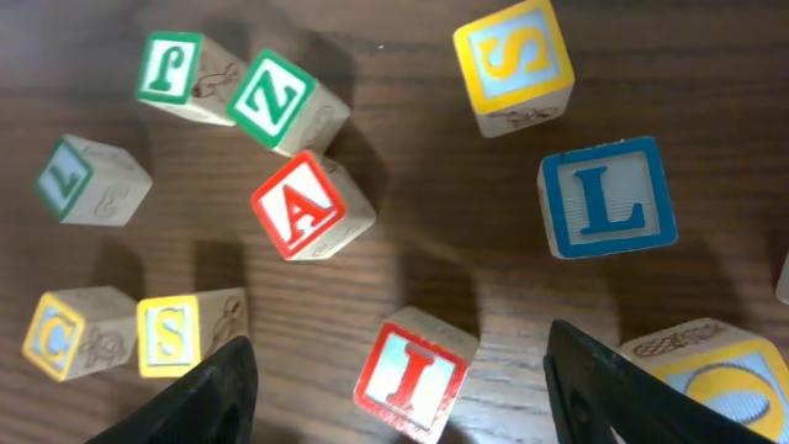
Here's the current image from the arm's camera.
Would the claim 'the yellow cube at (719, 364) sits to the left of the green-lettered cube at (286, 109) from the camera's view' be accurate?
no
When the light-wood cube at (423, 352) and the yellow cube at (719, 364) are slid together sideways, which edge of the light-wood cube at (423, 352) makes contact, left or right?
right
Which way in the image would the green-lettered cube at (286, 109) need to slide to cover the light-wood cube at (423, 352), right or left?
right
If a depth map placed the yellow cube at (719, 364) at the distance where the green-lettered cube at (286, 109) really is, would the mapped distance for the yellow cube at (719, 364) be too low or too high?
too high
A graduated filter darkens the photo progressively toward its top edge. Which of the green-lettered cube at (286, 109) or the yellow cube at (719, 364) gets darkened more?
the green-lettered cube
